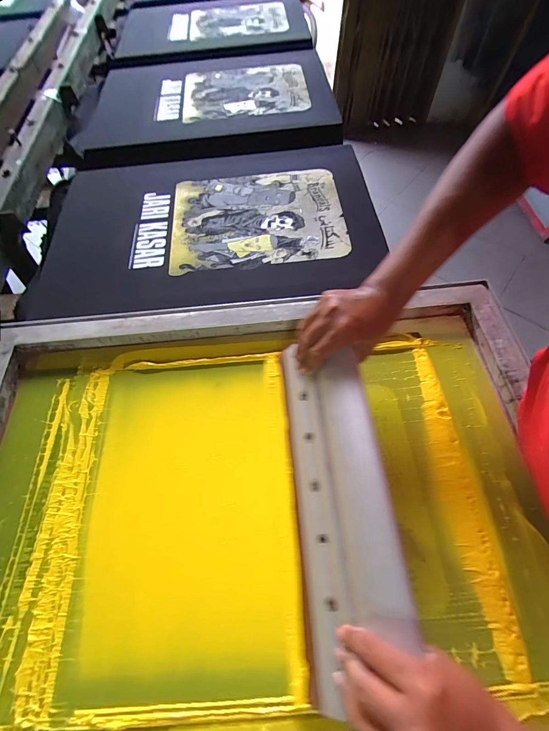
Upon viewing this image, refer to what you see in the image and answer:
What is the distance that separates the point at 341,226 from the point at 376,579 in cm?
52.8

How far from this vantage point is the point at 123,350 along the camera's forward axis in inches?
18.20

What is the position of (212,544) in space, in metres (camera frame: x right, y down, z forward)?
(-0.068, 0.197, 0.346)

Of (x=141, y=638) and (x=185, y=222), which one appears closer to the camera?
(x=141, y=638)

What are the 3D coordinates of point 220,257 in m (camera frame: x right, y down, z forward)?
(-0.094, -0.187, 0.547)

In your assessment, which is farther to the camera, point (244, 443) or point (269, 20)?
point (269, 20)

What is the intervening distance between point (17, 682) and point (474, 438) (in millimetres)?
535

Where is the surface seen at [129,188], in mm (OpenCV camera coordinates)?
(-292, -355, 635)

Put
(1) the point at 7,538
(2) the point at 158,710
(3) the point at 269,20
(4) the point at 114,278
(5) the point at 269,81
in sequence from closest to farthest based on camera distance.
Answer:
(2) the point at 158,710 < (1) the point at 7,538 < (4) the point at 114,278 < (5) the point at 269,81 < (3) the point at 269,20

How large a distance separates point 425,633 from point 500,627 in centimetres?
7.2

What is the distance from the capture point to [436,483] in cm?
36.4

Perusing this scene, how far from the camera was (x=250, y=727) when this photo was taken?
27.8 cm

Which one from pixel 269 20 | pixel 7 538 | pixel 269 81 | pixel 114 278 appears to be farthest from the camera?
pixel 269 20

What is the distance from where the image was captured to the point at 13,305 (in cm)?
53.5

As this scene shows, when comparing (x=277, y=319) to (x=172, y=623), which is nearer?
(x=172, y=623)

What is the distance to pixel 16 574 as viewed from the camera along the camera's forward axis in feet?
1.120

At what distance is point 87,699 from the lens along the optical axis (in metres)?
0.292

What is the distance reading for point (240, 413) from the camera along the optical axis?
40.9cm

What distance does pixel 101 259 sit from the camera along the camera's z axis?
56.9cm

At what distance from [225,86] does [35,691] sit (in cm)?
114.4

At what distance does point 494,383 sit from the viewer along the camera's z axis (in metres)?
0.413

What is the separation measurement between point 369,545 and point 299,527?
0.085 m

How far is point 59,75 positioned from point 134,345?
853 mm
